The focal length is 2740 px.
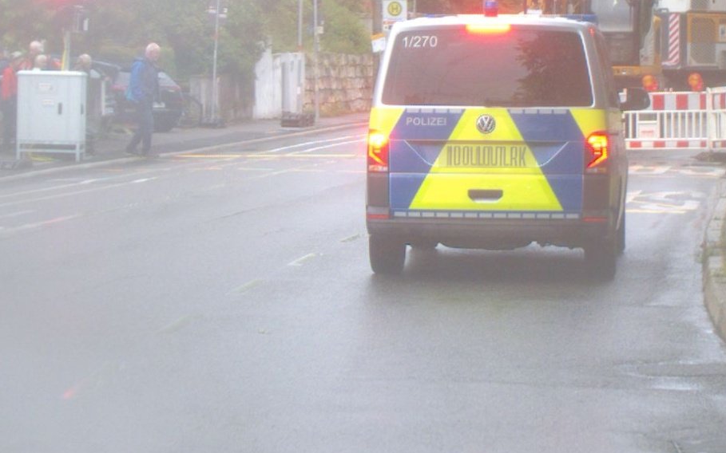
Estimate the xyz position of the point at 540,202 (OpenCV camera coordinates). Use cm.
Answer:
(127, -17, 1961)

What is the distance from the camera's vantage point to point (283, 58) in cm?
6438

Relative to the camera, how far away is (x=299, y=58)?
2619 inches

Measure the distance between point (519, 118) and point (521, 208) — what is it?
0.64m

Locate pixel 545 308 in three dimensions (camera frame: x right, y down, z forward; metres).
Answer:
(1.18, 0.52, 17.75)

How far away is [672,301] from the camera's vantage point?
60.8ft

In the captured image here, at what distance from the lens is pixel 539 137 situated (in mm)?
19611

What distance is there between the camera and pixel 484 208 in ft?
64.5

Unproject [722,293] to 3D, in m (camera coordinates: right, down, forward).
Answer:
(2.55, 0.47, 19.50)

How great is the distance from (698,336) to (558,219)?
3.58m

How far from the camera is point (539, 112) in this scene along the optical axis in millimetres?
19571

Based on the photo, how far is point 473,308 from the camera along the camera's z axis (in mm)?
17724

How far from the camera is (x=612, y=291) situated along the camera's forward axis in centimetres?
1953

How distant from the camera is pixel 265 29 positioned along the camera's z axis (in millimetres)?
62014
